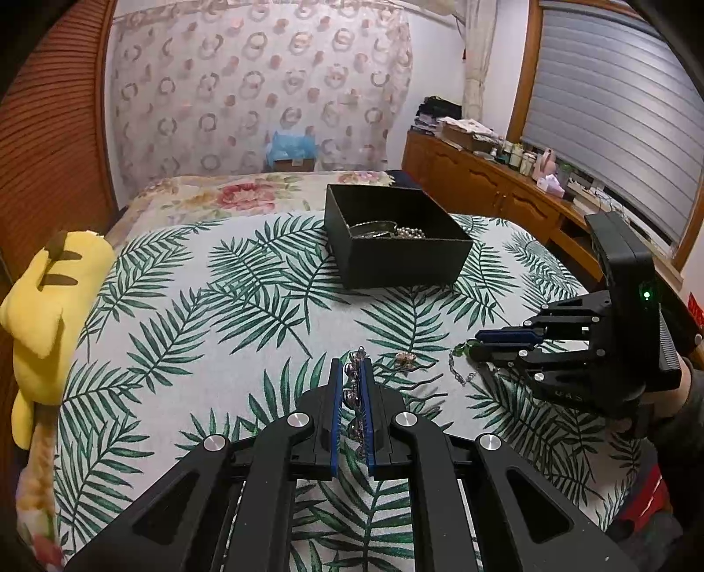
> Is the black box at (x=396, y=260) in front of the spot at (x=346, y=449), as seen from the camera?
no
> So which is further, the spot at (x=458, y=190) or the spot at (x=203, y=401)?
The spot at (x=458, y=190) is deeper.
> Distance of the spot at (x=477, y=223) from the lens? A rough figure will do.
I'd estimate 41 centimetres.
> The spot at (x=570, y=231) — depth? A rough figure will do.
Roughly 101 centimetres from the viewpoint.
> Does the spot at (x=489, y=129) sit beyond the 80 centimetres mark from the camera?
yes
> Would you say the spot at (x=353, y=118) sits under 420 centimetres away from the camera?
yes
